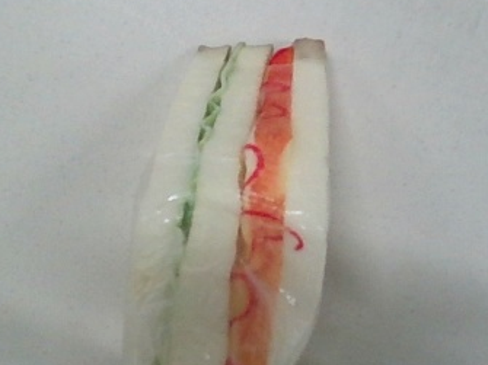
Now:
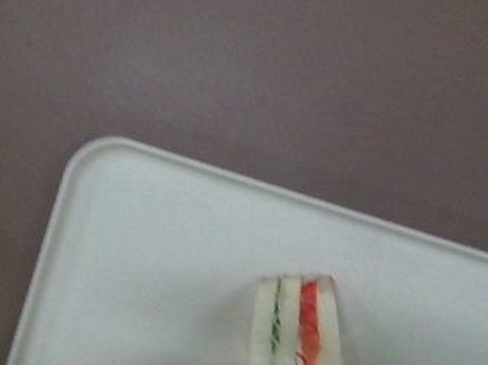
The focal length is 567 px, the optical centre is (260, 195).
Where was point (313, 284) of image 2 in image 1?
[289, 50]
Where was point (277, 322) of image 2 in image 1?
[216, 103]
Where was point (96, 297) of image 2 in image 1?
out of view
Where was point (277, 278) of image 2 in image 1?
[226, 45]
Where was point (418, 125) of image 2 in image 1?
out of view
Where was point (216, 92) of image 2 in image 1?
out of view
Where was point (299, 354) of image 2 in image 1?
[251, 143]
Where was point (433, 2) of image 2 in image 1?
out of view
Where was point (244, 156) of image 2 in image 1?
out of view
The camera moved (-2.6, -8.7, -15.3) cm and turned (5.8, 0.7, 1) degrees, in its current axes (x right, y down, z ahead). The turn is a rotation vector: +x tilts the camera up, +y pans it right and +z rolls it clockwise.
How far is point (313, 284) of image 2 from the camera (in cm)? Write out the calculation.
Same point in image 1: (289, 50)
Lens distortion: small
Corrected for the turn = (289, 50) rotated by (-5.8, -0.7, -1) degrees = (280, 109)
Disparity in y = 109 - 284 = -175 px
Pixels from centre = 109 - 195 = -86 px
Depth = (focal length * move down - pixels from centre * move ahead) / disparity = (567 * (-8.7) - (-86) * (-15.3)) / (-175) = (-4932.9 - 1315.8) / (-175) = -6248.7 / (-175) = 35.7 cm
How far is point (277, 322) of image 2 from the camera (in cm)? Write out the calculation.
Same point in image 1: (216, 103)
Lens distortion: small
Corrected for the turn = (216, 103) rotated by (-5.8, -0.7, -1) degrees = (208, 162)
Disparity in y = 162 - 322 = -160 px
Pixels from centre = 162 - 195 = -33 px
Depth = (focal length * move down - pixels from centre * move ahead) / disparity = (567 * (-8.7) - (-33) * (-15.3)) / (-160) = (-4932.9 - 504.9) / (-160) = -5437.8 / (-160) = 34.0 cm
